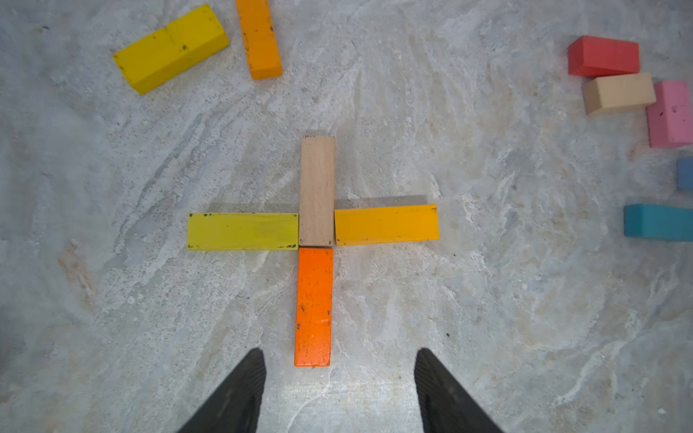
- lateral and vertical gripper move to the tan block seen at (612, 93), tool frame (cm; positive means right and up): 26, 8
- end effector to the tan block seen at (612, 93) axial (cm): 20
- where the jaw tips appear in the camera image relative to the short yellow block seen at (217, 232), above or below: below
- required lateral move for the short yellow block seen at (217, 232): left
